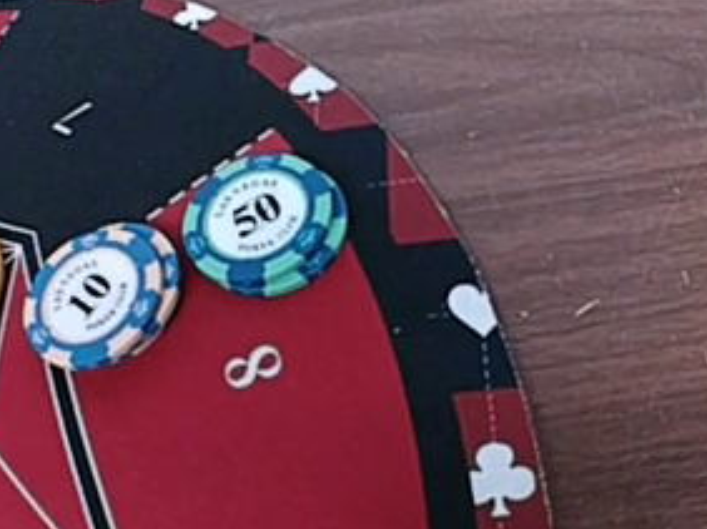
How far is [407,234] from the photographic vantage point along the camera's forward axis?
0.214 metres

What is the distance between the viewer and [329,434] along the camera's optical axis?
0.622 feet

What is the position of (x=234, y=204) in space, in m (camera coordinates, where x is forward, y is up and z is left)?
(0.222, 0.016, 0.031)

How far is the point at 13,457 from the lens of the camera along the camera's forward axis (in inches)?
8.01

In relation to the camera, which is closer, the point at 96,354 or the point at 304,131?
the point at 96,354

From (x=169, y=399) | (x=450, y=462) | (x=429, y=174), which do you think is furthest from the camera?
(x=429, y=174)

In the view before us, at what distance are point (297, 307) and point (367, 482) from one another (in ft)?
0.161

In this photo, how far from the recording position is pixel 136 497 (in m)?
0.191

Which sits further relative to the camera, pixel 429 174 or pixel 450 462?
pixel 429 174

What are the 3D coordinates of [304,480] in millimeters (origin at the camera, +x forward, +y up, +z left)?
(185, -48, 11)

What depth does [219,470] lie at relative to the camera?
190 mm

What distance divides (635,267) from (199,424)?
0.112m

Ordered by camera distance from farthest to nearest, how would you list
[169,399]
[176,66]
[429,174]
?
1. [176,66]
2. [429,174]
3. [169,399]

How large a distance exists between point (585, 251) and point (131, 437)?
0.393 ft

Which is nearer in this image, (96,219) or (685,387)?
(685,387)

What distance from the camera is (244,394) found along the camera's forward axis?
19.9 cm

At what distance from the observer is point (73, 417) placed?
0.206m

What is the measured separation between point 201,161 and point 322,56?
51 mm

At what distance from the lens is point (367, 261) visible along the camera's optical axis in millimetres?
212

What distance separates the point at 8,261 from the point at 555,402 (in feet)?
0.523

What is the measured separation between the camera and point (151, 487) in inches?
7.53

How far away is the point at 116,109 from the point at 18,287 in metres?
0.066

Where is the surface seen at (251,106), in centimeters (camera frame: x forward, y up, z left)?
(24.9, 4.7, 3.0)
